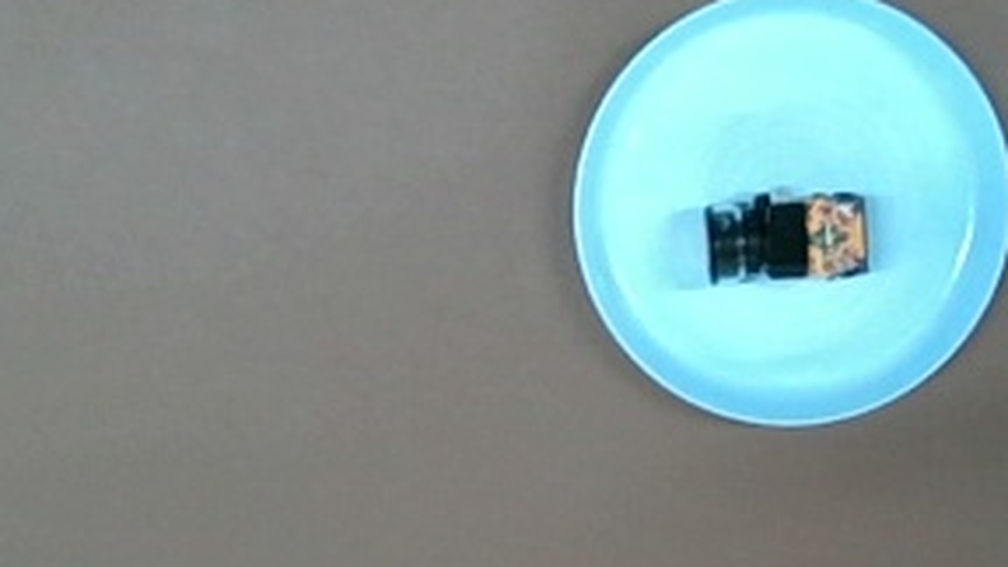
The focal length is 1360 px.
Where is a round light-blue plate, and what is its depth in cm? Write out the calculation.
Pixel: (775, 92)
Edge pixels: (637, 361), (949, 49)
Apparent size = sqrt((949 - 637)**2 + (361 - 49)**2) = 441 px
Real size ~ 18.6 cm
Distance = focal length * real size / apparent size = 1360 * 18.6 / 441 = 57.4 cm
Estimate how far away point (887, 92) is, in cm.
57.6
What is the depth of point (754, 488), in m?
0.619
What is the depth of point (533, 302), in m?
0.607
